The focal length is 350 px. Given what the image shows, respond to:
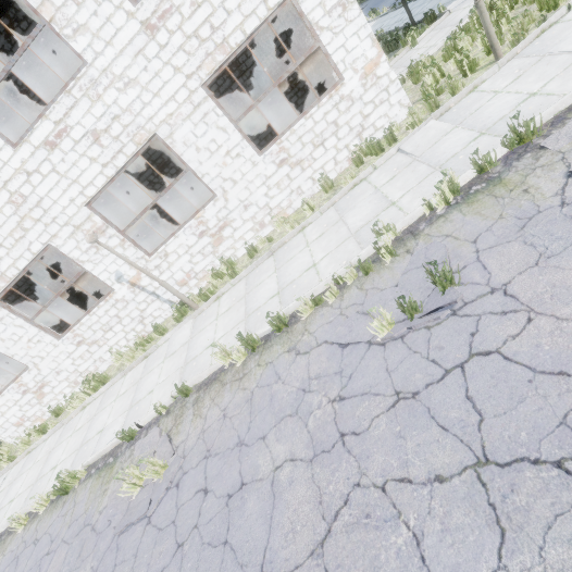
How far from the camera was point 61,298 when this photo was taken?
66.7 feet

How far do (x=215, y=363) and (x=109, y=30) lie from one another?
769cm

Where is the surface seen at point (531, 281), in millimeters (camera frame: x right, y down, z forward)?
(2698, -50, 3651)

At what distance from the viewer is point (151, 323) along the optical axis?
11.7 m

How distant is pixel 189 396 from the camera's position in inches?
285

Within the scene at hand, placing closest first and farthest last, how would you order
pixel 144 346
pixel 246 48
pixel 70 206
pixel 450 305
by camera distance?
pixel 450 305 < pixel 70 206 < pixel 144 346 < pixel 246 48

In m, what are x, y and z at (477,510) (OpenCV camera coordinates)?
(1.55, 1.80, 2.65)

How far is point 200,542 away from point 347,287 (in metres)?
4.18

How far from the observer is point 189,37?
826 cm

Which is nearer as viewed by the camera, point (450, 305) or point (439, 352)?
point (439, 352)

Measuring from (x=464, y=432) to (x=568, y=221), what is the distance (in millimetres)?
2736

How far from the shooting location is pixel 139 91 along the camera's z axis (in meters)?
8.72

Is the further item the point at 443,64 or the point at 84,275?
the point at 84,275

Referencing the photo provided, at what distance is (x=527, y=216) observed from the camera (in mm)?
4271

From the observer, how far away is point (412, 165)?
7.31 meters

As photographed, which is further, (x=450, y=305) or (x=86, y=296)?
(x=86, y=296)

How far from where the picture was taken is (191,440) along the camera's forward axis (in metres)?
6.09

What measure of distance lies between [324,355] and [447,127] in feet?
18.7

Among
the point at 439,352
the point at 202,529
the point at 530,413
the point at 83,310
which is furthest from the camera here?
the point at 83,310

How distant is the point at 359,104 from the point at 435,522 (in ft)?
30.6

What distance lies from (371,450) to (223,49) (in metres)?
9.03

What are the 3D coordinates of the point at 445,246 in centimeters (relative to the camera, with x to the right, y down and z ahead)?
(227, -56, 481)

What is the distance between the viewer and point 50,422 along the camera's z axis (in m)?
13.1
